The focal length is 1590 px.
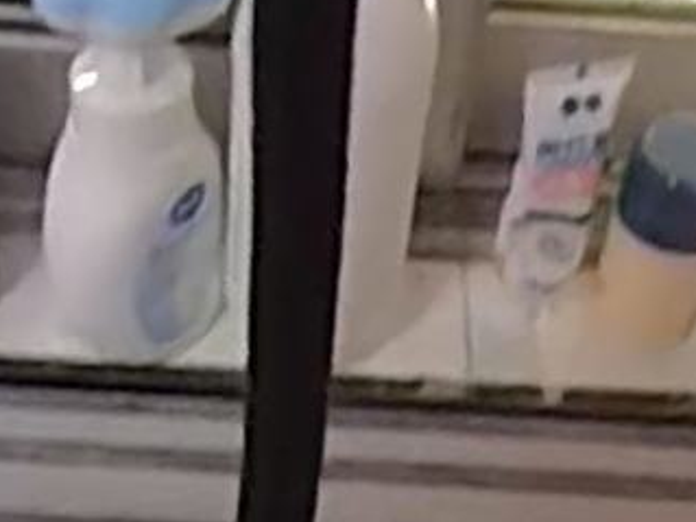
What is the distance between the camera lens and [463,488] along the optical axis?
0.712 meters

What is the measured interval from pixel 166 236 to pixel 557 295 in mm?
178

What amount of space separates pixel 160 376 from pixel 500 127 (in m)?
0.206

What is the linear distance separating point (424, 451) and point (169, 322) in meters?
0.130

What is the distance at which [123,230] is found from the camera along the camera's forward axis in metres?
0.625

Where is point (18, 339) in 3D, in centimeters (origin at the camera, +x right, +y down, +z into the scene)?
(-13.8, 3.3, 66.2)

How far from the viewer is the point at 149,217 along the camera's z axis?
618 mm

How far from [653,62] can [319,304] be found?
66.8 centimetres

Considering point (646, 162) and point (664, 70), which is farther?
point (664, 70)

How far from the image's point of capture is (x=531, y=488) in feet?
2.340

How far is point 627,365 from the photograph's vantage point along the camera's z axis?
26.88 inches

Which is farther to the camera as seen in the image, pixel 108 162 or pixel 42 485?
pixel 42 485

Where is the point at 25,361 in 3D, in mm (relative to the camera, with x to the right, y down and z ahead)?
(-135, 42, 658)

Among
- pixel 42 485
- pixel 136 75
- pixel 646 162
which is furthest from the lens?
pixel 42 485

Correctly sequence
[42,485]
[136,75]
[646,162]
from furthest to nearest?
1. [42,485]
2. [646,162]
3. [136,75]

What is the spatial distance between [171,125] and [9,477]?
20.9 cm

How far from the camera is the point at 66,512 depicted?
730 millimetres

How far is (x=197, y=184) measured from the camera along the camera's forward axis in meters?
0.607

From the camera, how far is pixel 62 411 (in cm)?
67.1

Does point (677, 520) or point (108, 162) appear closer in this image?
point (108, 162)

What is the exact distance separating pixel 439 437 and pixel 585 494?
0.079 m

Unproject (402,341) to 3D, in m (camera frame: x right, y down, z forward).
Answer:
(0.023, 0.035, 0.683)

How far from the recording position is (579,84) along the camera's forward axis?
606 millimetres
